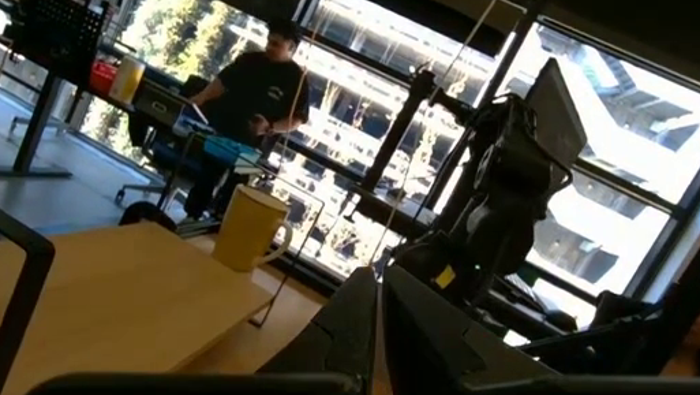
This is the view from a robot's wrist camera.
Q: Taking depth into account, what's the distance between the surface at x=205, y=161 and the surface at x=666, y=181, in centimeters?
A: Somewhere around 301.9 cm.
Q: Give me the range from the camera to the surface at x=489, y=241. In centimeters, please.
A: 46.1 cm from the camera.
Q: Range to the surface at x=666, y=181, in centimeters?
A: Looks like 307.3 cm.
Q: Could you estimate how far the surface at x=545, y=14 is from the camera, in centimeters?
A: It's about 290.0 cm away.
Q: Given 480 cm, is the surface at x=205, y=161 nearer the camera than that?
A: Yes.
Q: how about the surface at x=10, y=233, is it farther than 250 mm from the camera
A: No.
